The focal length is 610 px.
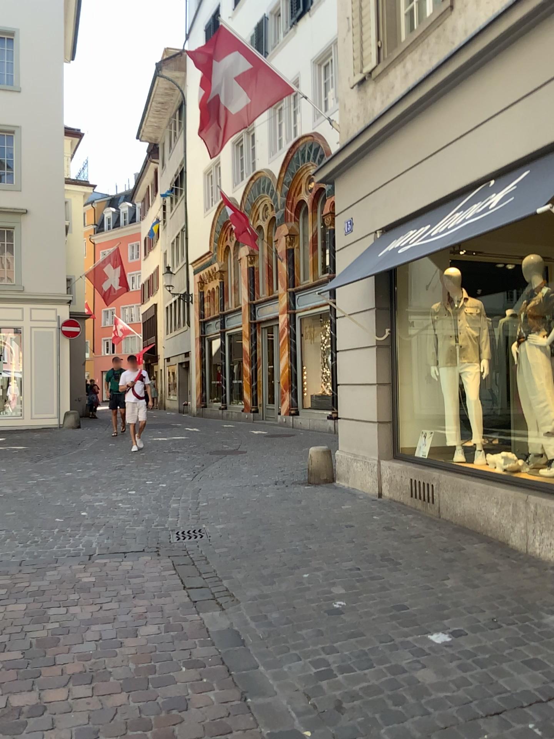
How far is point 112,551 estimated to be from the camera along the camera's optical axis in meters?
4.64

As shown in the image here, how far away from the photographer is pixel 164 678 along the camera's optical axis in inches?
108

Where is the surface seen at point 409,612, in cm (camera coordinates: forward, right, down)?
(341, 73, 136)

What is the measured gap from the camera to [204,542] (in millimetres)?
4871

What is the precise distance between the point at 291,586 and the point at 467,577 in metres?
1.12

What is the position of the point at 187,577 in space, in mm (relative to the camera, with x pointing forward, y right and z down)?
(4094, -604, 1398)

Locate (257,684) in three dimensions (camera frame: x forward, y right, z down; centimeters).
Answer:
(272, -9, 140)

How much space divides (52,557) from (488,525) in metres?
3.32

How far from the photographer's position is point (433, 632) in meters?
3.14

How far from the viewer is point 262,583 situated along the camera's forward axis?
3969 mm

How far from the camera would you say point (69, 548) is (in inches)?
187

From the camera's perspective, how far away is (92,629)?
3254 millimetres

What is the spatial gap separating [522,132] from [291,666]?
394 cm

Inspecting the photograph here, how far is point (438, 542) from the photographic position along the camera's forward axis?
4684 millimetres

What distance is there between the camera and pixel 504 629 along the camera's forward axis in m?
3.14
